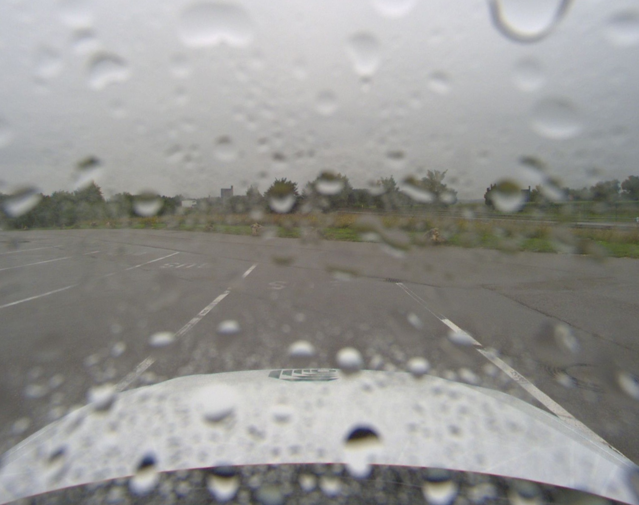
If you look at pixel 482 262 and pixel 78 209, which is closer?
pixel 482 262

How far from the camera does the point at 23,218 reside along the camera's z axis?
214ft

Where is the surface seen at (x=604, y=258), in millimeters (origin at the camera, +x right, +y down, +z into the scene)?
(7581, 112, 11497)

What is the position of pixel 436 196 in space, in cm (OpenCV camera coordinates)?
(1863, -898, 6651)

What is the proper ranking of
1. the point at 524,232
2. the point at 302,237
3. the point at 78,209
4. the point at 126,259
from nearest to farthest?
the point at 126,259 → the point at 524,232 → the point at 302,237 → the point at 78,209

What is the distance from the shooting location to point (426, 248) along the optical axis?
15.2m

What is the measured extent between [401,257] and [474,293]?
5255 millimetres

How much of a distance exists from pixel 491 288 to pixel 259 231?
1654 centimetres

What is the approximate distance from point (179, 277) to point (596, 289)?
8.75m

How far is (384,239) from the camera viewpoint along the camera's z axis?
1821cm

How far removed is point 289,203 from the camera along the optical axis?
2950 inches

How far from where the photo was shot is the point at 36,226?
6189cm

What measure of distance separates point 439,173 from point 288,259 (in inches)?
2289

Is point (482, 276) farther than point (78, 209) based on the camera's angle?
No

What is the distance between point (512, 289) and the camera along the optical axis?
8.02 m

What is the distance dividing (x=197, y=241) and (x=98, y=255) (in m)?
6.31

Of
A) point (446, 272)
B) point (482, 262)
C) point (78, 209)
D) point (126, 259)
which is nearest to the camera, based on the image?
point (446, 272)

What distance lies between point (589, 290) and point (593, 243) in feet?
18.9

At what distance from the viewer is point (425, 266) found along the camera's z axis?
11.1 m

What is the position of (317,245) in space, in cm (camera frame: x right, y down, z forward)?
(-11, -32, 1726)

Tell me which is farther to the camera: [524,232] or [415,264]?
[524,232]

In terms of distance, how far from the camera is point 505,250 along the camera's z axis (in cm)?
1406

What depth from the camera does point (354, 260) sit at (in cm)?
1272
